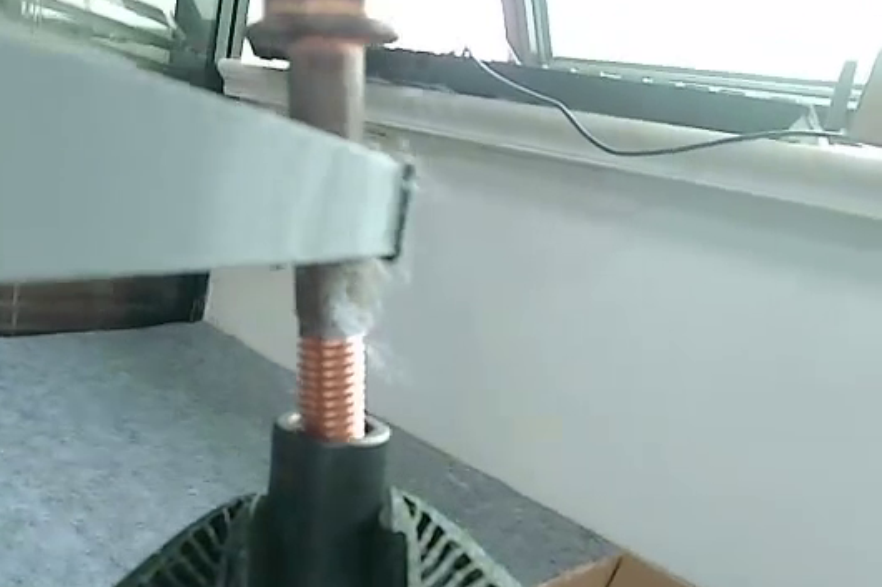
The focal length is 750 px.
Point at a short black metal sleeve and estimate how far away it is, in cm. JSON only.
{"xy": [313, 527], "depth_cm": 11.5}
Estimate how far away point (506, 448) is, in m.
0.571
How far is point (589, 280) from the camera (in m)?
0.518
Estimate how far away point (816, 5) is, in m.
0.724
